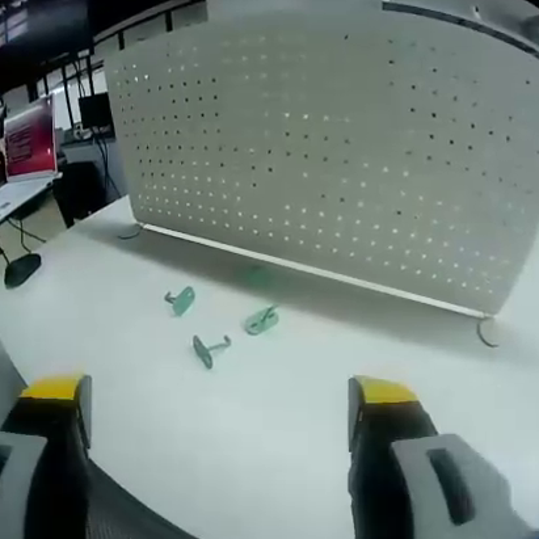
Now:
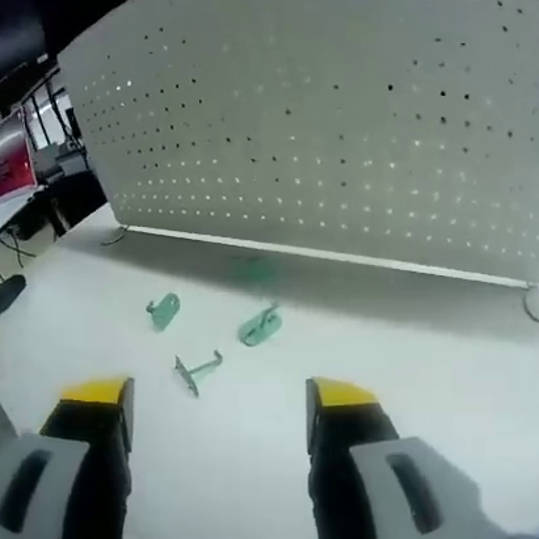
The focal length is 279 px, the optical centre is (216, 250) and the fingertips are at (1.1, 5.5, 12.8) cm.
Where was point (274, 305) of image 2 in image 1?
[274, 306]
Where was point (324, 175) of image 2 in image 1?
[325, 207]
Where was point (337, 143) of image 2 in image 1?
[339, 185]
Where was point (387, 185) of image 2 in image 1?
[373, 222]
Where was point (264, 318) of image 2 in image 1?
[266, 314]
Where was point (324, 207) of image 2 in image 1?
[322, 233]
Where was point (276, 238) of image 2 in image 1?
[277, 252]
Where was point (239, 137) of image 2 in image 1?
[260, 166]
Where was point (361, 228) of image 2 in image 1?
[348, 253]
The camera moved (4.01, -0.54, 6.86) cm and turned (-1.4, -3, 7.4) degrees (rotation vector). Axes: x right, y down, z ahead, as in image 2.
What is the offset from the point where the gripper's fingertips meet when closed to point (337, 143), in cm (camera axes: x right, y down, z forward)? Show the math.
Match in image 1: (339, 185)
Lens distortion: too large to triangulate
Depth by eye ≈ 24.0 cm
Right of the camera ≈ 11.9 cm
Down from the camera ≈ -10.5 cm
Offset = (right, down, depth) − fingertips = (11.9, -10.5, 24.0) − (1.1, 5.5, 12.8) = (10.8, -16.0, 11.2) cm
Would the fingertips close on that exact spot? no
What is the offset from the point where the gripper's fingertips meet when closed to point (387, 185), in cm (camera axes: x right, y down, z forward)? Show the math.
Match in image 1: (373, 222)
Lens distortion: too large to triangulate
Depth by eye ≈ 23.6 cm
Right of the camera ≈ 17.2 cm
Down from the camera ≈ -6.5 cm
Offset = (right, down, depth) − fingertips = (17.2, -6.5, 23.6) − (1.1, 5.5, 12.8) = (16.1, -12.0, 10.8) cm
Would the fingertips close on that exact spot? no
